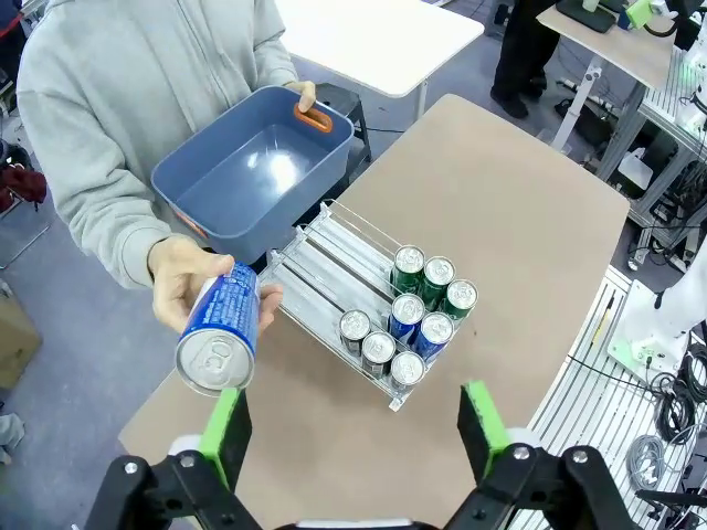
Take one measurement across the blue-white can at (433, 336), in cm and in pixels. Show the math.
Real size ~ 4.8 cm
Opposite edges: (419, 329), (447, 343)
Size in pixels = sqrt((447 - 419)**2 + (343 - 329)**2) = 31 px
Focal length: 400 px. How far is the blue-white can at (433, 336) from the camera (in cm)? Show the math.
Depth = focal length * real size / size in pixels = 400 * 4.8 / 31 = 61.9 cm
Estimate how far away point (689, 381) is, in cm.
76.1
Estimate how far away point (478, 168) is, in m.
0.91
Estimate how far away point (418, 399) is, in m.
0.69
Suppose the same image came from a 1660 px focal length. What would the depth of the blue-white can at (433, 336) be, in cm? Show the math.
Depth = focal length * real size / size in pixels = 1660 * 4.8 / 31 = 257.0 cm
